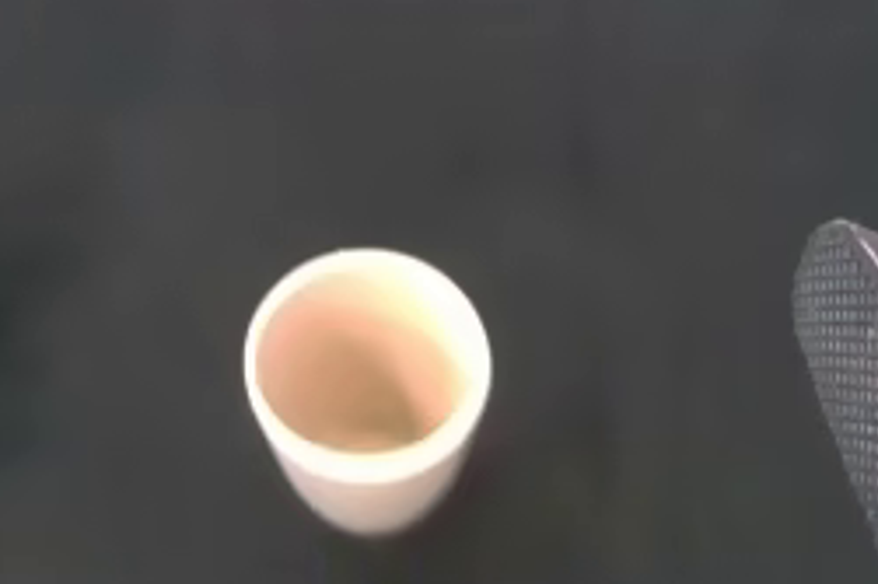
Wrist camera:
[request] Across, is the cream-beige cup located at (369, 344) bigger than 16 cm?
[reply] no
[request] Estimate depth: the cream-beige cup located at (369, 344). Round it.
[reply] ~41 cm
